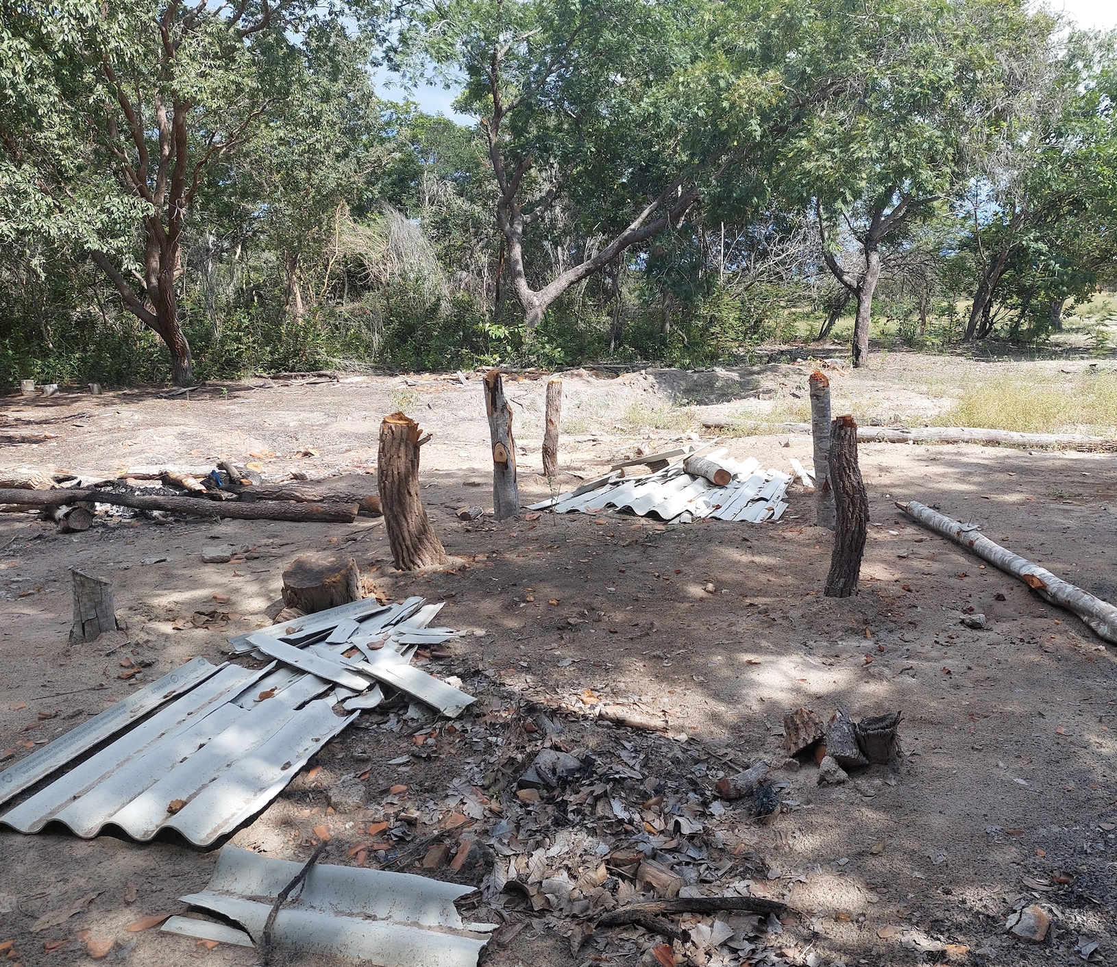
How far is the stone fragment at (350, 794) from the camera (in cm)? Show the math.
Opposite edges: (328, 794), (366, 794)
Physical size ~ 15.8 cm
Size in the image = 366 - 328 = 38 px
Focal length ~ 780 px
Distance = focal length * physical size / size in the image = 780 * 15.8 / 38 = 324.3 cm
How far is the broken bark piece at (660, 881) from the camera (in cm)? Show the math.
Opposite edges: (637, 868), (679, 890)
Physical size ~ 16.4 cm
Size in the image = sqrt((679 - 637)**2 + (890 - 868)**2) = 47 px
Distance = focal length * physical size / size in the image = 780 * 16.4 / 47 = 272.2 cm
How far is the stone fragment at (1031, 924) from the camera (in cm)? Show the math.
Opposite edges: (1005, 923), (1050, 923)
Physical size ~ 13.9 cm
Size in the image = 1050 - 1005 = 45 px
Distance = focal length * physical size / size in the image = 780 * 13.9 / 45 = 240.9 cm
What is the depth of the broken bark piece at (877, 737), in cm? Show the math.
Opposite edges: (877, 715), (878, 763)
Physical size ~ 19.7 cm
Size in the image = sqrt((878 - 877)**2 + (763 - 715)**2) = 48 px
Distance = focal length * physical size / size in the image = 780 * 19.7 / 48 = 320.1 cm
